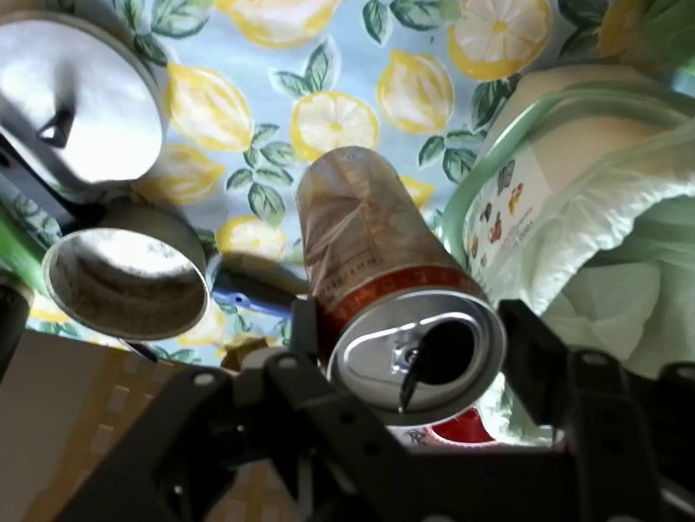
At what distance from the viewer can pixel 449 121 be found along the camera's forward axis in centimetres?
46.8

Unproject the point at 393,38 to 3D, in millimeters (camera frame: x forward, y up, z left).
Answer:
(417, 173, -35)

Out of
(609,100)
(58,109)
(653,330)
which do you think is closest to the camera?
(609,100)

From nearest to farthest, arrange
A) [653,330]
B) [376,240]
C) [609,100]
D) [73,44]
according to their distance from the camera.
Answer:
[376,240] → [609,100] → [73,44] → [653,330]

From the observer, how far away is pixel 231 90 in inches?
17.31

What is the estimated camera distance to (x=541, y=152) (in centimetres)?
35.9

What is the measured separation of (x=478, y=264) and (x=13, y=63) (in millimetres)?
380

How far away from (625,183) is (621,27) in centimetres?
21.3

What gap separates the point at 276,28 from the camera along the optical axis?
1.332 ft

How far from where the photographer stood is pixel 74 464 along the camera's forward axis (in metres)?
0.739

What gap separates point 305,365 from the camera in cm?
12.2

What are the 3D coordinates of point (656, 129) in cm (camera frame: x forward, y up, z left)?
(30.9, 7.3, -17.2)

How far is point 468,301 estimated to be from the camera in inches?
6.05

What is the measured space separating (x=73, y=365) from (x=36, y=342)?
11.8cm

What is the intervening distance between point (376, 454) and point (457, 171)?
0.446m

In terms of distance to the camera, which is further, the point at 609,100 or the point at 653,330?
the point at 653,330

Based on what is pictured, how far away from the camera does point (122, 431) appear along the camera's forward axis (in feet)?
2.612

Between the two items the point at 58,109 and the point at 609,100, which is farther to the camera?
the point at 58,109

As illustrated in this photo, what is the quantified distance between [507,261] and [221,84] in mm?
270

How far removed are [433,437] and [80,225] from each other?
566mm

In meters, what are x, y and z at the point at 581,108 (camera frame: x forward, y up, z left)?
(0.348, 0.097, -0.148)

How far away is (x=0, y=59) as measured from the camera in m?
0.388

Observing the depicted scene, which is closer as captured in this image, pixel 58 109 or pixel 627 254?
pixel 58 109
